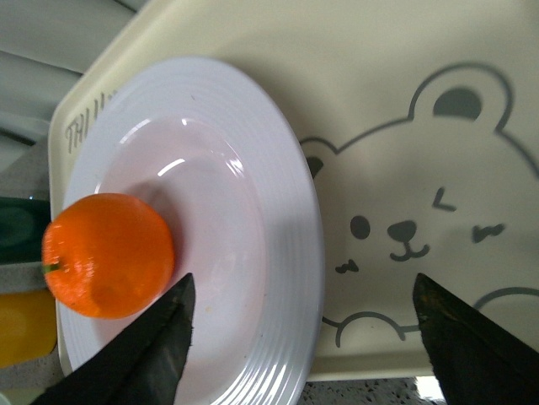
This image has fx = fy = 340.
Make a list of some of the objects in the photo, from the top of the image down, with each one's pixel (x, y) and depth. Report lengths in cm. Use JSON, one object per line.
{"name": "cream bear tray", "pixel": [416, 124], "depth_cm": 13.5}
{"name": "white plate", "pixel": [196, 139], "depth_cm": 20.0}
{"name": "dark green object", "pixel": [24, 223], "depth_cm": 32.9}
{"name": "orange tangerine", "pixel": [108, 255], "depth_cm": 17.7}
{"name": "yellow object", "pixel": [28, 326], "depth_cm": 30.4}

